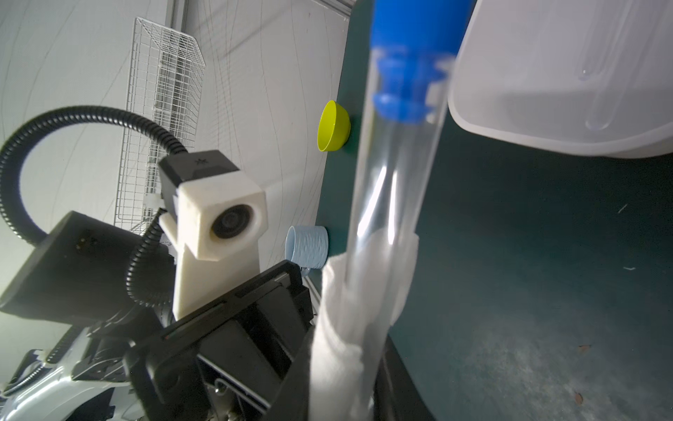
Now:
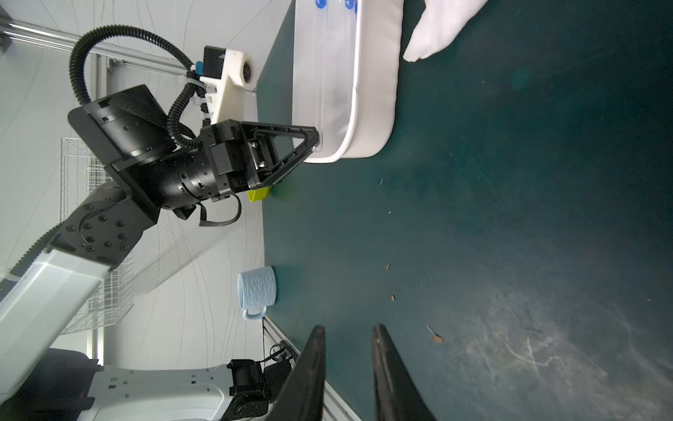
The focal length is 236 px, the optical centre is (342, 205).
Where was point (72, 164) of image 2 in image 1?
[143, 54]
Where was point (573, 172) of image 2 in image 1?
out of view
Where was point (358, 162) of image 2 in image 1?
[559, 157]
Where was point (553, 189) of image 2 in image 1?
out of view
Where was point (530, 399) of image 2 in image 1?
out of view
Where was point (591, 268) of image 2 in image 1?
out of view
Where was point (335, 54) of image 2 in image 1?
out of view
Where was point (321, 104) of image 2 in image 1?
[512, 41]
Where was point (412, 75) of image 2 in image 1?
out of view
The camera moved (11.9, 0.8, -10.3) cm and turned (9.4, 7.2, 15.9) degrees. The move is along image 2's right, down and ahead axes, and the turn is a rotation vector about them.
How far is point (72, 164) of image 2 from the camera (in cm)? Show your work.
In image 1: (143, 54)
Lens distortion: small, but non-square pixels can throw off triangulation
Estimated depth ≈ 56.3 cm
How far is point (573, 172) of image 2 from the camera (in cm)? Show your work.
In image 1: out of view, so can't triangulate
Estimated depth ≈ 14.3 cm
